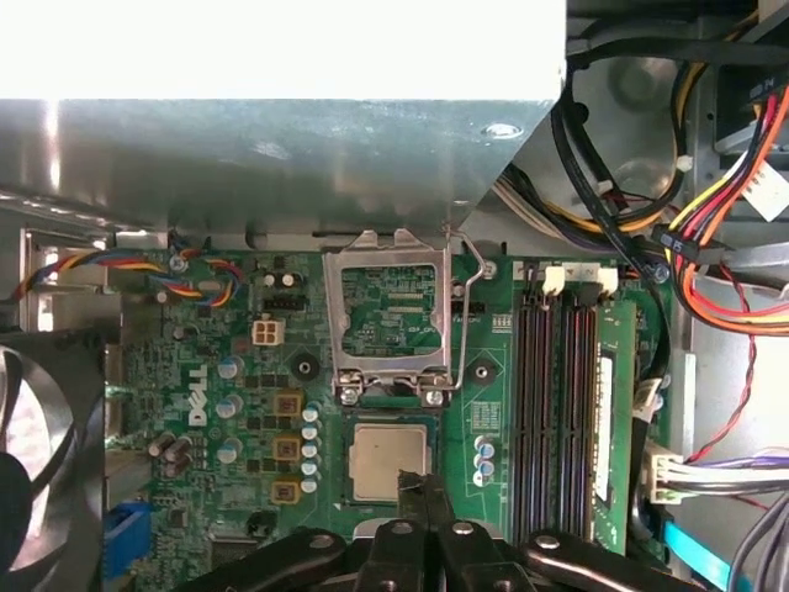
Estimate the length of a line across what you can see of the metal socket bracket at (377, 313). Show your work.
Real size: about 4.7 cm
Edge pixels: (328, 314), (449, 313)
Size in pixels = sqrt((449 - 328)^2 + (314 - 313)^2) = 121 px
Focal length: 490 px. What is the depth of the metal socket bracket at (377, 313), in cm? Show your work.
Distance from the camera = focal length * real size / size in pixels = 490 * 4.7 / 121 = 19.0 cm
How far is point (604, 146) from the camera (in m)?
0.219
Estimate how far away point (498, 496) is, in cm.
21.0
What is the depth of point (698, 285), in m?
0.220
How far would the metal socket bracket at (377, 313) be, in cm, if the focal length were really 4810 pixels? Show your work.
Distance from the camera = focal length * real size / size in pixels = 4810 * 4.7 / 121 = 186.8 cm
